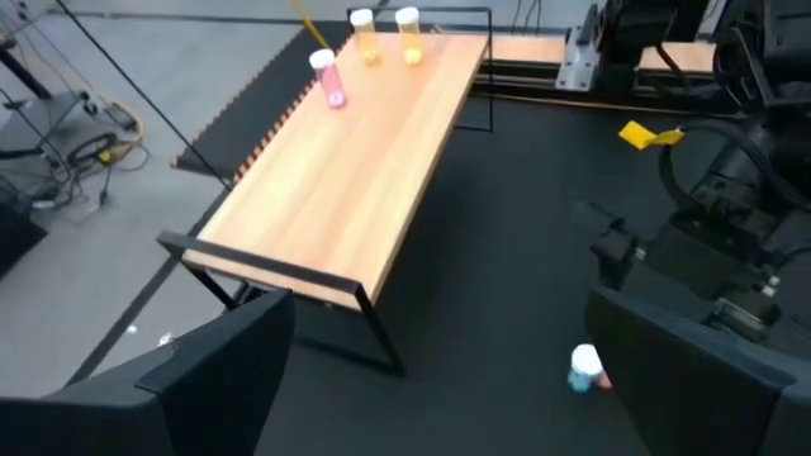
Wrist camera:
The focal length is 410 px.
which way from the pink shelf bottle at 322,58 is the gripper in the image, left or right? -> right
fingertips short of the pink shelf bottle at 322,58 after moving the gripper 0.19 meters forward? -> Yep.
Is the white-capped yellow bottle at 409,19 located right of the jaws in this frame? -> Nope.
